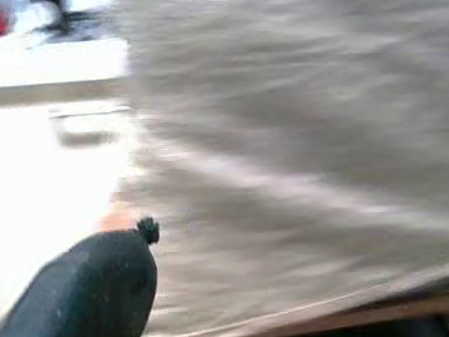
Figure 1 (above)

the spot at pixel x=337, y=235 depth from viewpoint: 37.7 cm
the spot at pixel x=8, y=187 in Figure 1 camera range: 88.0 cm
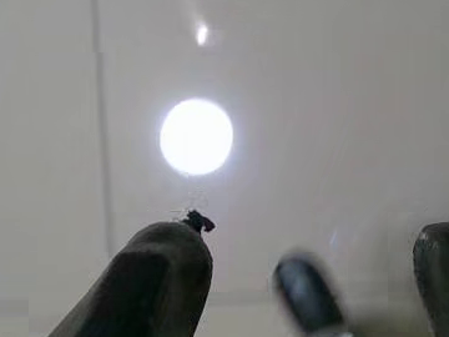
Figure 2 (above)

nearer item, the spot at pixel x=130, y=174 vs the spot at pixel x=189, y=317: The spot at pixel x=189, y=317
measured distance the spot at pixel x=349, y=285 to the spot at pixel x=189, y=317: 59.3 cm
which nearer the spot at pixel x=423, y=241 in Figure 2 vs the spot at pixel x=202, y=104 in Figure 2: The spot at pixel x=423, y=241 in Figure 2
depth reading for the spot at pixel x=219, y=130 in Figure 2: 66.5 cm
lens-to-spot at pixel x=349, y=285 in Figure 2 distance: 64.0 cm
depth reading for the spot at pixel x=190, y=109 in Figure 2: 67.1 cm
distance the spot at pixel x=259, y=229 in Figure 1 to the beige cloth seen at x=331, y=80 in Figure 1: 11.6 cm
